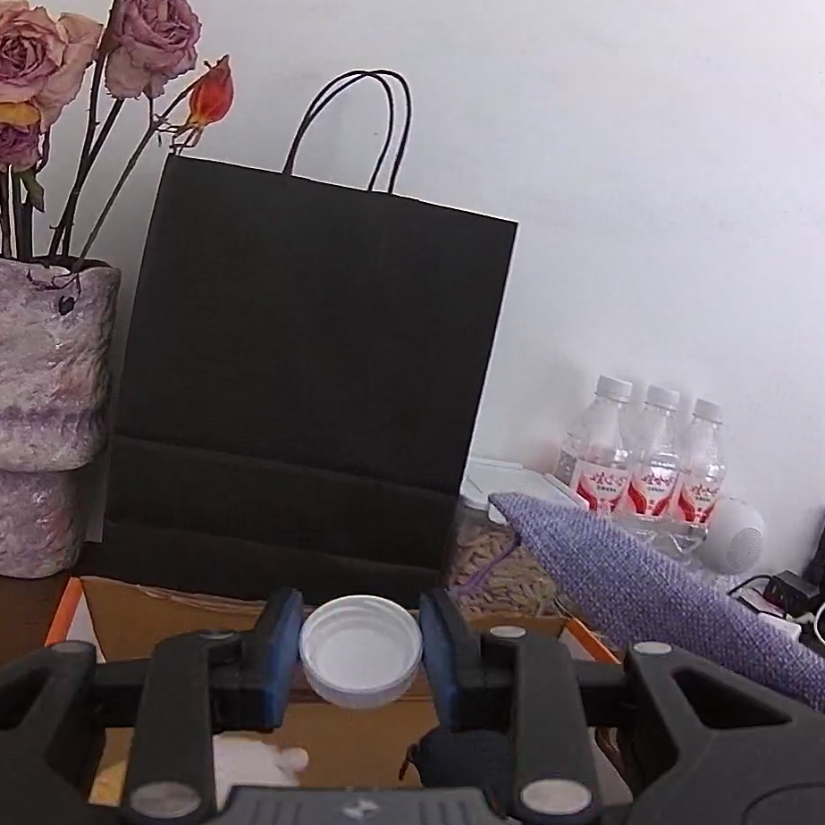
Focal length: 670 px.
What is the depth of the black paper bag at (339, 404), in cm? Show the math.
True size ≈ 25.1 cm
Opposite edges: (122, 361), (473, 431)
Apparent size = √((473 - 122)² + (431 - 361)²) = 358 px
Distance from the camera = focal length · true size / apparent size = 670 · 25.1 / 358 = 47.0 cm
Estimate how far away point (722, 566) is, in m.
0.619
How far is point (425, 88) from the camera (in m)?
0.514
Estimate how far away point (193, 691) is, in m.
0.082
